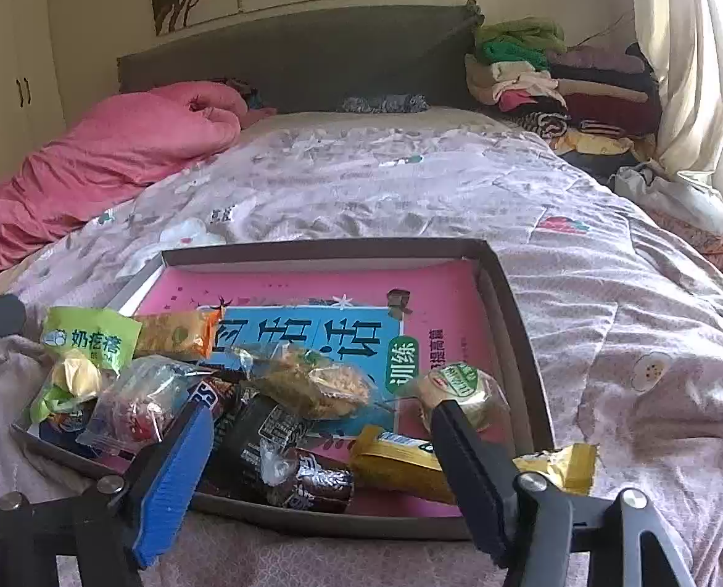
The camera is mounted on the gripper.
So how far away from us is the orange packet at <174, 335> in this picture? I'd say 23.2 cm.
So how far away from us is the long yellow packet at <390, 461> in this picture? I'd say 14.4 cm.
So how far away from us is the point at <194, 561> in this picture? I'd say 12.4 cm.
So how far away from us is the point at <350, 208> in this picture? I'd say 49.0 cm.
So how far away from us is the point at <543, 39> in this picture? I'd say 129.0 cm.
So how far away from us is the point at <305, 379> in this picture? I'd say 17.4 cm.
